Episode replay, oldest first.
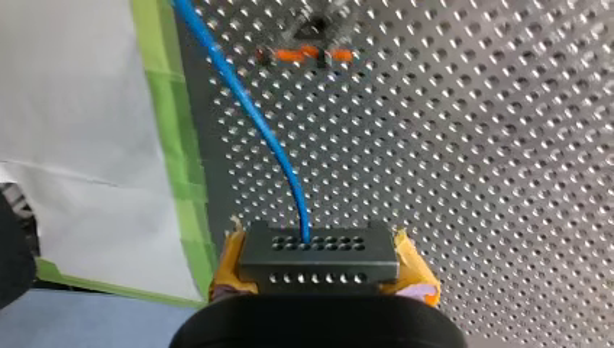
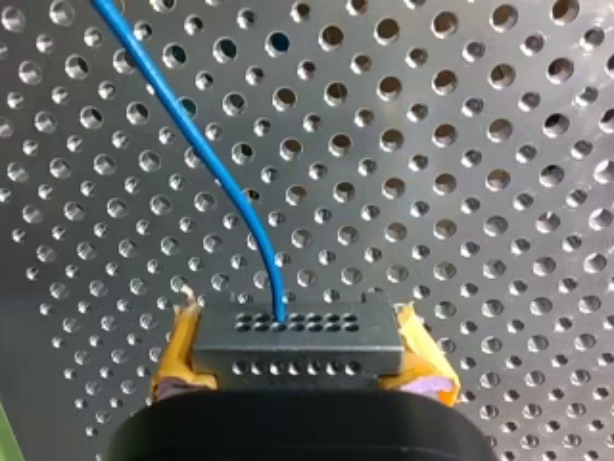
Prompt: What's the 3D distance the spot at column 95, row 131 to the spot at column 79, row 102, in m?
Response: About 0.013 metres

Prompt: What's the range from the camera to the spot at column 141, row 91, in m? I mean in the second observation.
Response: About 0.228 metres

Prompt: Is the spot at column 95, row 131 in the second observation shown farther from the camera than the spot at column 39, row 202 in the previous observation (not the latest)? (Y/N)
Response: N

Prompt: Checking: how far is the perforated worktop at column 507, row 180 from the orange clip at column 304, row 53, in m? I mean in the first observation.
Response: About 0.204 metres

